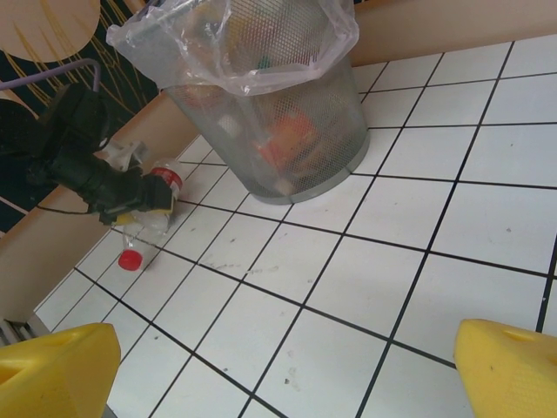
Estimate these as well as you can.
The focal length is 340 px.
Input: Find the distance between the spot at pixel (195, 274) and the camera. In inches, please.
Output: Its depth is about 19.1 in.
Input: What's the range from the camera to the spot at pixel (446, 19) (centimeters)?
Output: Looks like 54.8 cm.
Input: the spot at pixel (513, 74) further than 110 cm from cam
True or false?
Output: False
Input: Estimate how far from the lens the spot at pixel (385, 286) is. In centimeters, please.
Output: The depth is 34.2 cm.
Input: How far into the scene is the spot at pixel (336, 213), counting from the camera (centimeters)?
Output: Depth: 44.0 cm.
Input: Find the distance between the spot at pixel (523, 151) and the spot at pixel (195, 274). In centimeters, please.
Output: Somewhere around 43.2 cm.
